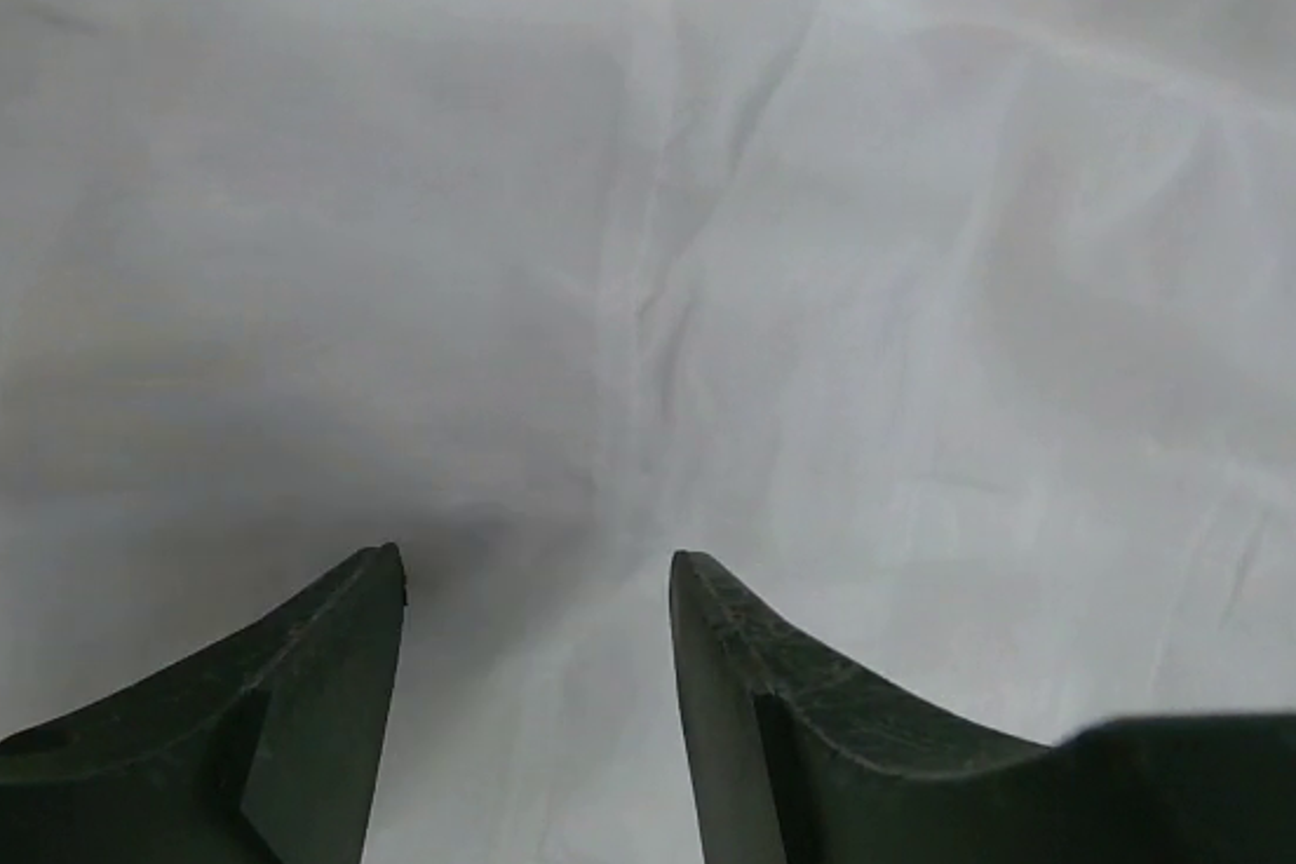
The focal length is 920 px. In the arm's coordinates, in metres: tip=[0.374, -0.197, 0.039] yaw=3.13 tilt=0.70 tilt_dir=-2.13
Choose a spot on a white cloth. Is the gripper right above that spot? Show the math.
White cloth: pixel (837, 240)
Where the gripper would land: (510, 542)
Gap right in the image ≈ 0.062 m
Gap up in the image ≈ 0.049 m
Image right, in the arm's axes = (cos(yaw), sin(yaw)) = (cos(3.13), sin(3.13)) = (-1.000, 0.012)
Image up, in the arm's axes = (-sin(yaw), cos(yaw)) = (-0.012, -1.000)
Move = gap right × image right + gap up × image up = 0.062 × (-1.000, 0.012) + 0.049 × (-0.012, -1.000) = (-0.063, -0.048) m
Target = tip + move = (0.374, -0.197) + (-0.063, -0.048) = (0.311, -0.245) m
Distance to move = √((-0.063)² + (-0.048)²) = 0.079 m
Lined up (within 0.02 m)? 0.079 ≥ 0.02, so no
